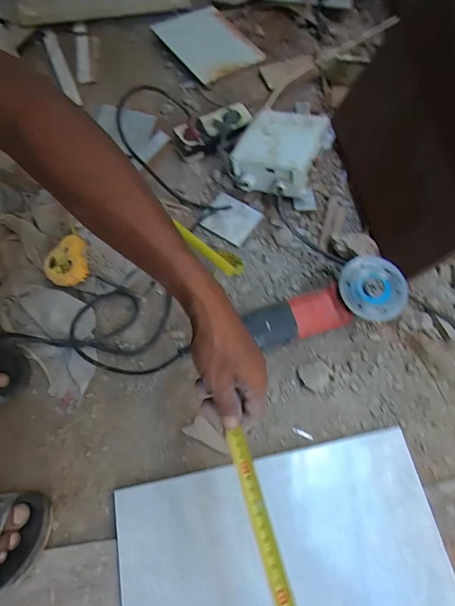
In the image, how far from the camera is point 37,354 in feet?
1.781

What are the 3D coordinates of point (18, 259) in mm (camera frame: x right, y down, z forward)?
(-358, -75, 595)

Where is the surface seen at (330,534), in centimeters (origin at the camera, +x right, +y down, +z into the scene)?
(13.2, 29.7, 44.4)

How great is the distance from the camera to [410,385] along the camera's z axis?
0.532 meters

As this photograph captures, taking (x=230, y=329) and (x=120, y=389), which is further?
(x=120, y=389)

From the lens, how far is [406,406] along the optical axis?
0.518m

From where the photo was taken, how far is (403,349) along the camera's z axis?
557 millimetres

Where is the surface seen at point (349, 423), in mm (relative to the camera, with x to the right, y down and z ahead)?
(179, 177, 507)

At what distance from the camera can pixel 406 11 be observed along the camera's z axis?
1.880 feet

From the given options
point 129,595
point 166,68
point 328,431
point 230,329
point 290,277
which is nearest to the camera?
point 230,329

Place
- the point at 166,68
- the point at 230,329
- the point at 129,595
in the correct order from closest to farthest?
the point at 230,329 → the point at 129,595 → the point at 166,68

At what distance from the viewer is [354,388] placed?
529 millimetres

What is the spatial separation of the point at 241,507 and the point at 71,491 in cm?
23.2

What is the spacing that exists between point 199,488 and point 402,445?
0.921ft

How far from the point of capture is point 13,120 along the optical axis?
24.3 cm

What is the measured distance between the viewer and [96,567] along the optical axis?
0.427 metres

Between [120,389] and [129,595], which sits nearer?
[129,595]

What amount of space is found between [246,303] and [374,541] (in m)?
0.370

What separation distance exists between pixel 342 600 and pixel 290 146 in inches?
25.96

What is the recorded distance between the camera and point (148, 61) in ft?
2.551

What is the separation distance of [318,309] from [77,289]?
0.388m

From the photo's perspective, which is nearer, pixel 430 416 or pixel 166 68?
pixel 430 416

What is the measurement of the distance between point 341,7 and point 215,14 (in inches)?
12.44
